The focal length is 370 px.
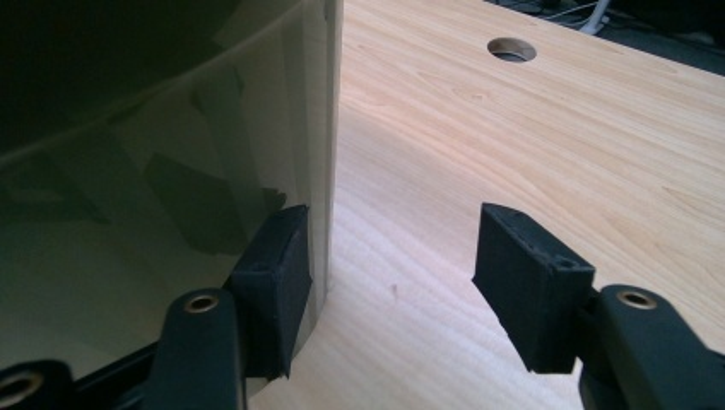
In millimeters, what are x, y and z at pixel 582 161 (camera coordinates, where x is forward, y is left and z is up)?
(281, -168, 33)

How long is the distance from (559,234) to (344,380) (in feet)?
0.531

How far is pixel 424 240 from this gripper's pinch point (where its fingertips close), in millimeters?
129

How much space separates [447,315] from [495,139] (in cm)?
15.7

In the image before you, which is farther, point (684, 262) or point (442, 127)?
point (442, 127)

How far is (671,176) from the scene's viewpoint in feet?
0.891

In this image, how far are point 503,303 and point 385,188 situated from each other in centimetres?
18.0

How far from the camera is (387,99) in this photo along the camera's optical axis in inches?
12.90

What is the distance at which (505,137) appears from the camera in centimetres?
29.7

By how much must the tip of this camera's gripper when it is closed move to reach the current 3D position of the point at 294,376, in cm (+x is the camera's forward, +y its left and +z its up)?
(7.4, 4.2, -8.0)

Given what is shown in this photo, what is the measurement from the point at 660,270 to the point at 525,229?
0.663ft

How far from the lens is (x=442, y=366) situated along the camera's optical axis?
190 mm

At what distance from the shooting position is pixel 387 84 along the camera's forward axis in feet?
1.123

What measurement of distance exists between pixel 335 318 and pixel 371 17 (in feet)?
1.164

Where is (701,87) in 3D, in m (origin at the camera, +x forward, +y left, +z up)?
(0.342, -0.314, 0.108)

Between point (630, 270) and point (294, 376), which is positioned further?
point (630, 270)

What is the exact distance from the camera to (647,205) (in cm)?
25.5

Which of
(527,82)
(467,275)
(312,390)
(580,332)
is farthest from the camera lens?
(527,82)

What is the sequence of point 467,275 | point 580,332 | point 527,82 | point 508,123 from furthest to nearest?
point 527,82, point 508,123, point 467,275, point 580,332

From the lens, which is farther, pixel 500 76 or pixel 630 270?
pixel 500 76

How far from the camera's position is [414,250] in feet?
0.760

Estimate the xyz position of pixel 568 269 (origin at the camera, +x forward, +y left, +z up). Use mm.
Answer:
(69, -39, -12)

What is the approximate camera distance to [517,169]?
275 mm

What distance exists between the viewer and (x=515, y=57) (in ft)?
1.233

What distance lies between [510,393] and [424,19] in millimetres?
390

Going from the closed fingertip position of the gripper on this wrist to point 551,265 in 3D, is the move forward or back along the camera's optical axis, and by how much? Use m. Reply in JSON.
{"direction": "back", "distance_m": 0.042}

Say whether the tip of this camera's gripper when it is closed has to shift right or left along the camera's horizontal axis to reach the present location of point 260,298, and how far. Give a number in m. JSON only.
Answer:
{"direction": "left", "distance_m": 0.028}
